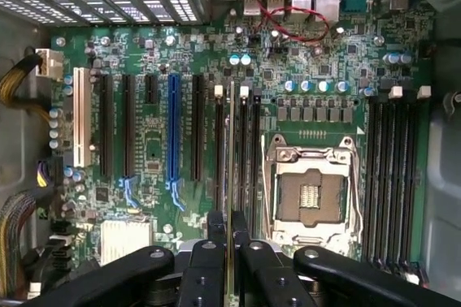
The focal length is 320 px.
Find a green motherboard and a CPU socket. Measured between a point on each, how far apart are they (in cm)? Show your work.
Green motherboard: pixel (148, 143), depth ≈ 28.3 cm
CPU socket: pixel (310, 195), depth ≈ 26.6 cm
Gap across the image ≈ 14.5 cm
Depth gap = 28.3 − 26.6 = 1.7 cm
Straight-line distance = √(gap across the image² + depth gap²) = √(14.5² + 1.7²) = 14.6 cm
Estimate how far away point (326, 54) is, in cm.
26.1
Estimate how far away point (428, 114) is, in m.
0.255
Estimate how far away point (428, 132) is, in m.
0.255
